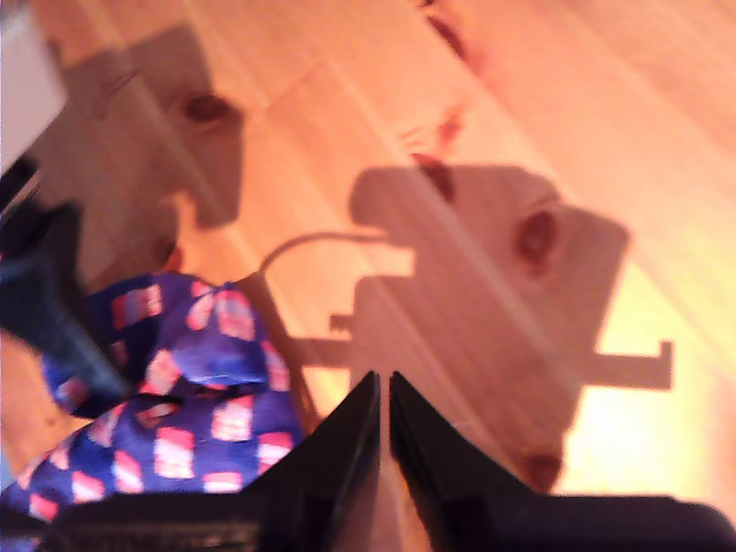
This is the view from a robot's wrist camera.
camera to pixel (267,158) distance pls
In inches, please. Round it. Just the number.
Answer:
11
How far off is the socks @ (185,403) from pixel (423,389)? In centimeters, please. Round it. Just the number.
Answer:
11
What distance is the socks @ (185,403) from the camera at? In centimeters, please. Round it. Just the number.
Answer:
23
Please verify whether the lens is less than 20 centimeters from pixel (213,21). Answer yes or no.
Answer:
No
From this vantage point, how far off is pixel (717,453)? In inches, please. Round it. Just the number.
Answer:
8
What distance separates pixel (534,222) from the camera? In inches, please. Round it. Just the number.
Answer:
9
